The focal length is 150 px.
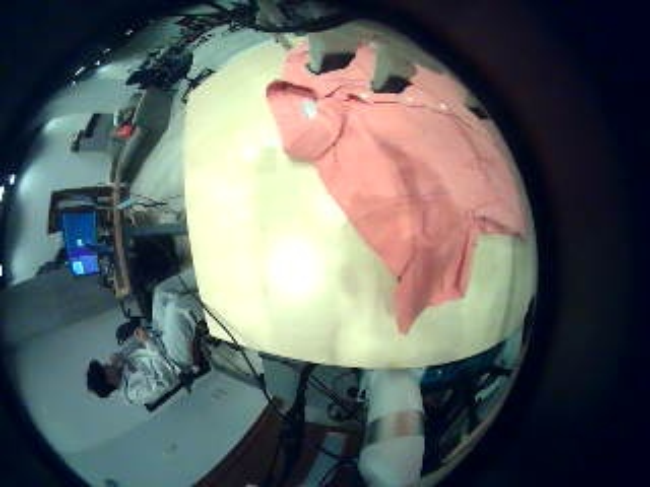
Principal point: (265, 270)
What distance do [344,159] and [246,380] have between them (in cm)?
197.0

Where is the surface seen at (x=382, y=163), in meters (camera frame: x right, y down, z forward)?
(0.147, -0.135, 0.133)

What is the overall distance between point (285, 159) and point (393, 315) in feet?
0.886

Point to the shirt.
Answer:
(407, 173)

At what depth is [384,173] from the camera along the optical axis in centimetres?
13.6

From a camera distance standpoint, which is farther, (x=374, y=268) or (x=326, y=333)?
(x=326, y=333)

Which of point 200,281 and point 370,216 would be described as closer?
point 370,216

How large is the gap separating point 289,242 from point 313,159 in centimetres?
12.0

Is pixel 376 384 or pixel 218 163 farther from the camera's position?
pixel 218 163

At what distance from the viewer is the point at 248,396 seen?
1.271m

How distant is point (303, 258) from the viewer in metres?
0.213

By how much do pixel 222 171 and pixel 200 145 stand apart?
12.5cm

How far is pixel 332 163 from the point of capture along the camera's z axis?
159 millimetres

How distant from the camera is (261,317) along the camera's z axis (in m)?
0.274

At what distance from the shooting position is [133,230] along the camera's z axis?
2.424 ft

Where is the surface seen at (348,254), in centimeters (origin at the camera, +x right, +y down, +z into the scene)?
(10.7, -2.0, 18.2)

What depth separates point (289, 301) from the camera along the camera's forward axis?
0.237 metres

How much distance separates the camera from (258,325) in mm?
280
